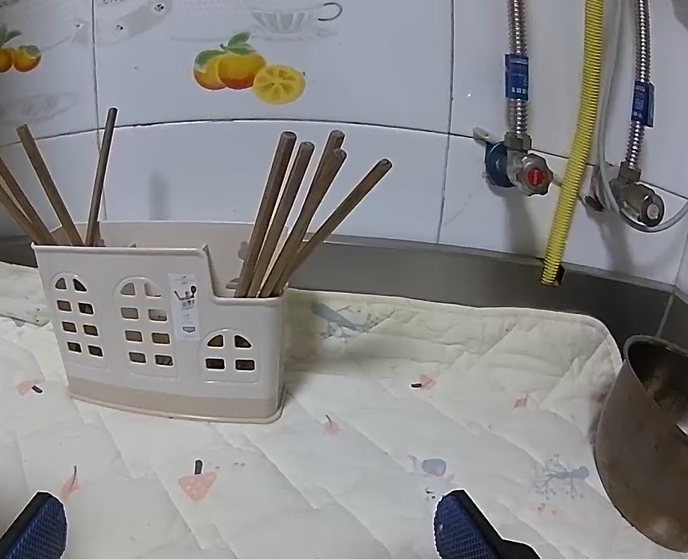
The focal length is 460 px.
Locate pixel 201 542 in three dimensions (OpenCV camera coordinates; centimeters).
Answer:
(-8.0, 15.5, 23.1)

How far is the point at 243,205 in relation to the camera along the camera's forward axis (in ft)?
1.413

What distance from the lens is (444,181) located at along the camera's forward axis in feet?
1.412

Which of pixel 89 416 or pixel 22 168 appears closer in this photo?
pixel 89 416

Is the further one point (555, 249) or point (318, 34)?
point (555, 249)

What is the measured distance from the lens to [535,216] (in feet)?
1.455

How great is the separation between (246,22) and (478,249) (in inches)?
11.98

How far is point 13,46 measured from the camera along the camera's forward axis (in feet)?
1.132

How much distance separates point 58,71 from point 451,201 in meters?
0.404

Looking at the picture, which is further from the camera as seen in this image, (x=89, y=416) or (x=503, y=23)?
(x=503, y=23)

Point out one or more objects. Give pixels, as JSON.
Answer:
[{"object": "steel pot", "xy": [686, 449]}]

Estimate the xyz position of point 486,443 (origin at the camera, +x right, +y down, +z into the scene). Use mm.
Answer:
(121, 127, 349)

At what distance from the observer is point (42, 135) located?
1.269 ft

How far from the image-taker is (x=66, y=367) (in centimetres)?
33.5

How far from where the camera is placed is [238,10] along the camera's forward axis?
1.190 feet

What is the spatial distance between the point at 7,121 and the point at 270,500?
45.4 centimetres

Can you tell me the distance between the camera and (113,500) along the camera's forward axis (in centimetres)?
24.8

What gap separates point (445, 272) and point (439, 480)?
0.199 m
